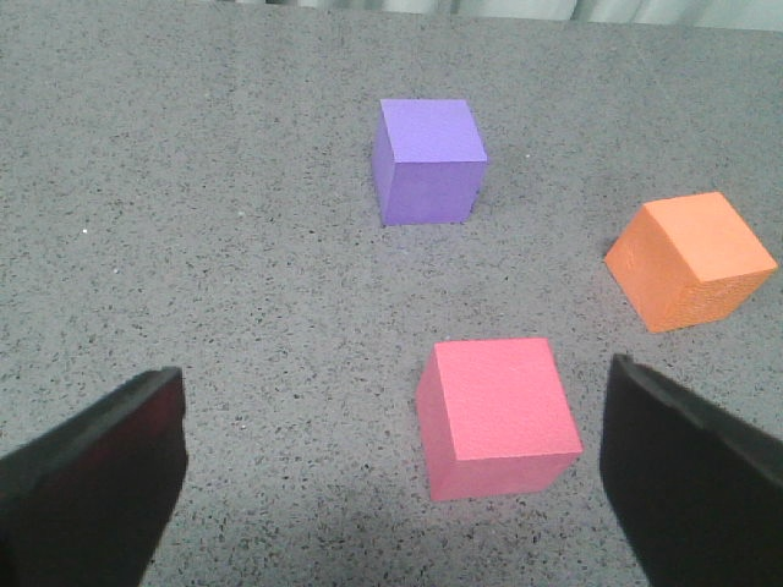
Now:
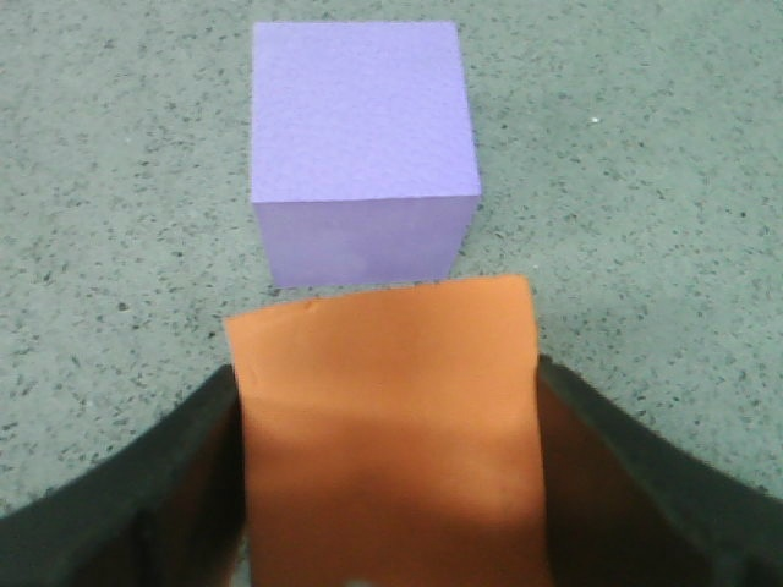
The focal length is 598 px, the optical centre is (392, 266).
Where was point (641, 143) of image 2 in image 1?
[552, 166]
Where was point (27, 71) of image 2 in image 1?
[238, 132]
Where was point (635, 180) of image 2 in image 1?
[550, 181]
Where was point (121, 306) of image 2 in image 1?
[311, 231]
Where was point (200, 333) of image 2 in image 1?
[351, 243]
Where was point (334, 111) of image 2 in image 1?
[421, 131]
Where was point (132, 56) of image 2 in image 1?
[290, 126]
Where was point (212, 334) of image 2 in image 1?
[357, 243]
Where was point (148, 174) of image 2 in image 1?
[310, 177]
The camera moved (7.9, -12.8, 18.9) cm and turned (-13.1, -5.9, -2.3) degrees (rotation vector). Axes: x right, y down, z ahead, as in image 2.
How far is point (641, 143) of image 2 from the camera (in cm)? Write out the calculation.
Match in image 1: (552, 166)
Lens distortion: small
Without the rotation = (552, 166) rotated by (13.1, 5.9, 2.3) degrees = (641, 19)
Disparity in y = 19 - 143 = -124 px
Pixels from centre = 19 - 266 = -247 px
Depth = (focal length · move down - pixels from centre · move ahead) / disparity = (598 · (-12.8) - (-247) · 18.9) / (-124) = (-7654.4 - (-4668.3)) / (-124) = -2986.1 / (-124) = 24.1 cm
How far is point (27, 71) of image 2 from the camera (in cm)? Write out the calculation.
Match in image 1: (238, 132)
Lens distortion: small
Without the rotation = (238, 132) rotated by (13.1, 5.9, 2.3) degrees = (301, -23)
Disparity in x = 301 - 27 = 274 px
Pixels from centre = 301 - 392 = -91 px
Depth = (focal length · move right - pixels from centre · move ahead) / disparity = (598 · 7.9 - (-91) · 18.9) / 274 = (4724.2 - (-1719.9)) / 274 = 6444.1 / 274 = 23.5 cm
